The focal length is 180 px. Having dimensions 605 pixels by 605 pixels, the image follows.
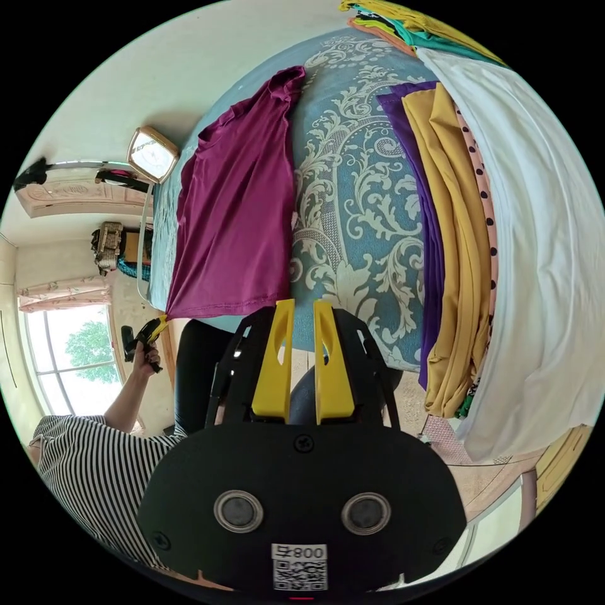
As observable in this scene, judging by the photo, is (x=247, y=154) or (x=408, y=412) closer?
(x=247, y=154)

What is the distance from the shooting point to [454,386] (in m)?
0.09

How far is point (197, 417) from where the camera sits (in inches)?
13.38

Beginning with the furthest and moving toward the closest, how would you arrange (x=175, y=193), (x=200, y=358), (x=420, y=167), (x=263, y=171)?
(x=175, y=193)
(x=200, y=358)
(x=263, y=171)
(x=420, y=167)

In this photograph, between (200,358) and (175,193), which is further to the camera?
(175,193)

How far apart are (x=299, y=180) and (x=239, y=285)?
165 mm

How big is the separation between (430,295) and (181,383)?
1.687 feet

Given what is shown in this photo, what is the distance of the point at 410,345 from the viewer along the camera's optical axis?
0.432ft

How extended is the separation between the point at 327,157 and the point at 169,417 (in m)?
4.08

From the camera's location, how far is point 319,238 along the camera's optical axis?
17.9 cm

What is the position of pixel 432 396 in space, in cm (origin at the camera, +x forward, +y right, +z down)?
(10.3, 9.7, 6.6)

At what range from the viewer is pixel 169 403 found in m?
2.42

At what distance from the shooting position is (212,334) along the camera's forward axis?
0.41 meters

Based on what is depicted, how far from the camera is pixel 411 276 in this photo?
0.426 feet

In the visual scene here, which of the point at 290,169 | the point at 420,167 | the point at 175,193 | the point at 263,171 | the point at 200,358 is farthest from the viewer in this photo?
the point at 175,193

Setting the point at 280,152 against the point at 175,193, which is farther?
the point at 175,193

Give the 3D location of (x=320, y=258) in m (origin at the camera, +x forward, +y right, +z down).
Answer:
(0.179, 0.017, -0.052)

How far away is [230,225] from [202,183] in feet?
0.84

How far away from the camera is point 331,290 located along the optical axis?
172mm

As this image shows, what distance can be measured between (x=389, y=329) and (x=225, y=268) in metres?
0.25

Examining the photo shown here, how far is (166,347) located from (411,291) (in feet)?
10.97

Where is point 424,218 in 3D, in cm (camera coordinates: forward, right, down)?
(11.2, 9.7, -7.3)

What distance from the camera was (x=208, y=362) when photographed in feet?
1.28
